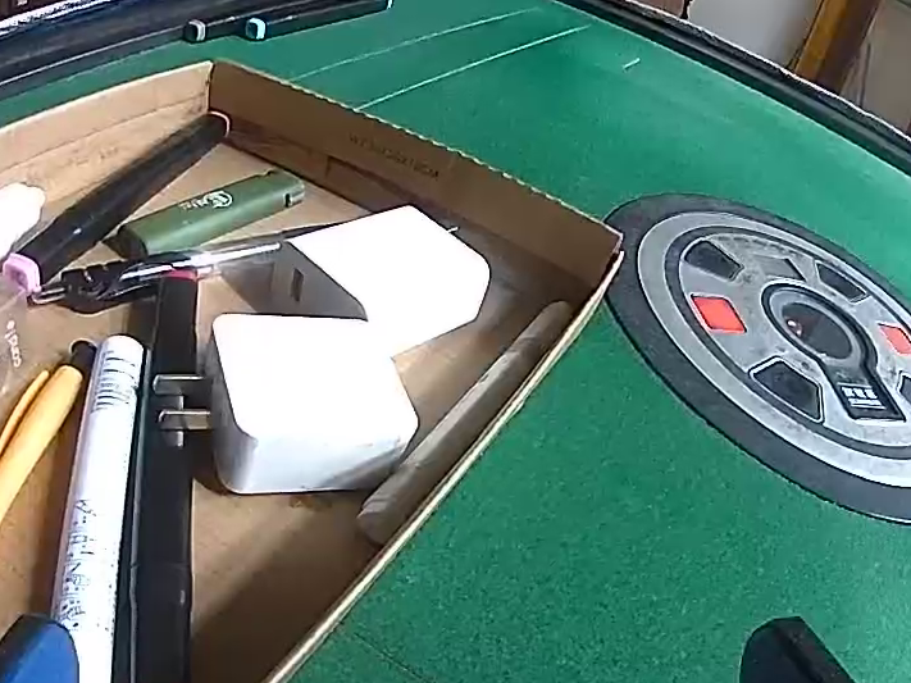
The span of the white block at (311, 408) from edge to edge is 5.1 centimeters.
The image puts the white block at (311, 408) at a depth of 19.7 centimeters.
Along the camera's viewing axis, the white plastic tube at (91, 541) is 16.8 centimeters out.
